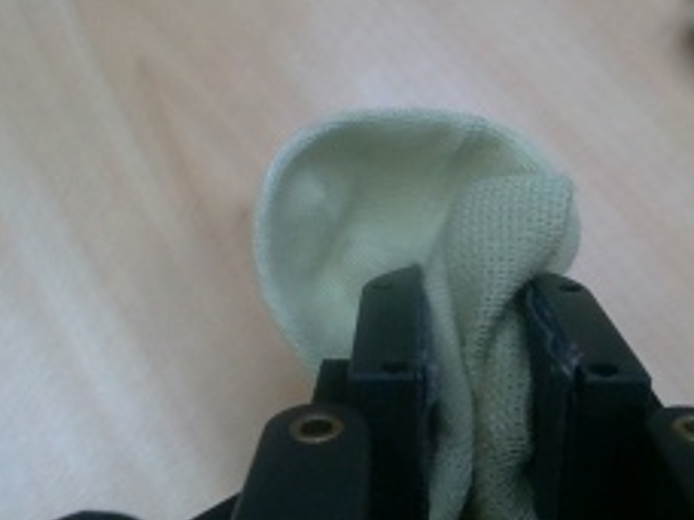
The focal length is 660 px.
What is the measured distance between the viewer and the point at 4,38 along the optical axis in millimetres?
174

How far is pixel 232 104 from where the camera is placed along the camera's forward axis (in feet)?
0.550

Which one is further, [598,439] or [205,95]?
[205,95]

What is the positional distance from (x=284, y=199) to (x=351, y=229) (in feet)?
0.040

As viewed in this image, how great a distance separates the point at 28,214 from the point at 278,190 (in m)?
0.079

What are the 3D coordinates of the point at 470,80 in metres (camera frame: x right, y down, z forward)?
(0.033, -0.047, 0.173)

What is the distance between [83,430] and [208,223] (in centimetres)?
5.1

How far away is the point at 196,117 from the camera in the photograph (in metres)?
0.166

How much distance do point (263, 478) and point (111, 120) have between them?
0.125m

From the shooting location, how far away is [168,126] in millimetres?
165

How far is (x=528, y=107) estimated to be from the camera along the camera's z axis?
0.170m

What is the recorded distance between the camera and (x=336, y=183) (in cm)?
10.5

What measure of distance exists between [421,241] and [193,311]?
60 millimetres

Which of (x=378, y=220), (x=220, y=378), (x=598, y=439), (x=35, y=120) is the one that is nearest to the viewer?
(x=598, y=439)

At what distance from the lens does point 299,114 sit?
16.7 centimetres

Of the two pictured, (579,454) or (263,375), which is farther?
(263,375)

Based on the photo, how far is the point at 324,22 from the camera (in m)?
0.180

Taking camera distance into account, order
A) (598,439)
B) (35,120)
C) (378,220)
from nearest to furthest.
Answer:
(598,439), (378,220), (35,120)

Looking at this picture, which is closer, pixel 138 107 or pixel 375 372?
pixel 375 372

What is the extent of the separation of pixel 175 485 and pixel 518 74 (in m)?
0.130

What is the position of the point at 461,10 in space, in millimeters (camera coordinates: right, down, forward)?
(32, -68, 184)

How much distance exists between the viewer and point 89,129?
16.3cm

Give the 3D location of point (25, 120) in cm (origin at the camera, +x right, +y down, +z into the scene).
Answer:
(-7.5, -3.3, 16.4)
